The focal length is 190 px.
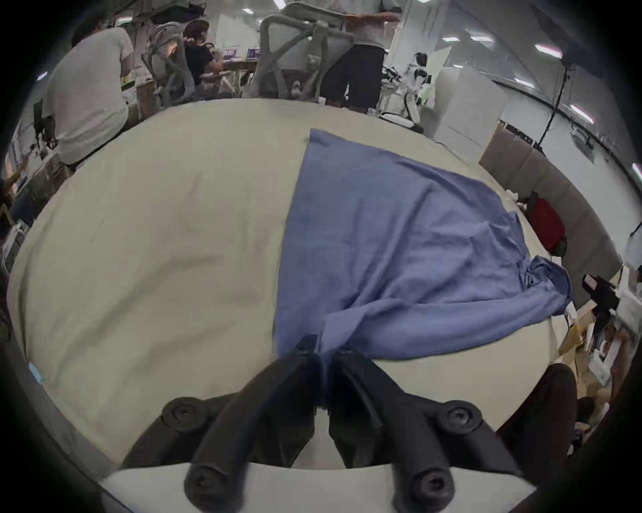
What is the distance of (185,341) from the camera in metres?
0.103

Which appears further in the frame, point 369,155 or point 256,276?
point 369,155

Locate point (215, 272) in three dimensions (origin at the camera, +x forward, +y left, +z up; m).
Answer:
(0.139, 0.086, -0.012)

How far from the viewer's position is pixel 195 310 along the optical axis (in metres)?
0.117

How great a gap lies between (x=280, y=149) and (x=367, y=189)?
18.0 cm

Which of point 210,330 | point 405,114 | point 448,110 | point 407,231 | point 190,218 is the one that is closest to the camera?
point 210,330

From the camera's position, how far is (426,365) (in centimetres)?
13.2

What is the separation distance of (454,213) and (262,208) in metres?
0.309

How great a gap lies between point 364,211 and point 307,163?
0.131 m

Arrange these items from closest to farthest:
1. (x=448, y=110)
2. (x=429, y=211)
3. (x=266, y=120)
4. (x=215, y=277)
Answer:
(x=215, y=277) < (x=429, y=211) < (x=266, y=120) < (x=448, y=110)

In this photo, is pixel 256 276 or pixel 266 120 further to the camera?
pixel 266 120

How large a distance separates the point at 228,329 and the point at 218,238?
3.39 inches

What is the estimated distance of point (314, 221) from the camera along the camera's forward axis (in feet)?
0.635

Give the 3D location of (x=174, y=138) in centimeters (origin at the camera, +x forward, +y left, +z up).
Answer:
(30.9, 35.7, 28.9)

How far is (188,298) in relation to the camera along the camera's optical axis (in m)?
0.121

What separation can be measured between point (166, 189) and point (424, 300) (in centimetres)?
34.0

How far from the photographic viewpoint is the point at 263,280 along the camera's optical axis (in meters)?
0.145

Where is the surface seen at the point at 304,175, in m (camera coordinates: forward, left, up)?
(0.249, 0.024, 0.114)

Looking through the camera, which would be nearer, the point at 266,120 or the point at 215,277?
the point at 215,277

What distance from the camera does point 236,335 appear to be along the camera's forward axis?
0.116 meters

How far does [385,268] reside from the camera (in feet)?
0.556

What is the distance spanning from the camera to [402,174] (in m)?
0.308

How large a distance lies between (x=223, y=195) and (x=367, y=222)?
0.170 m
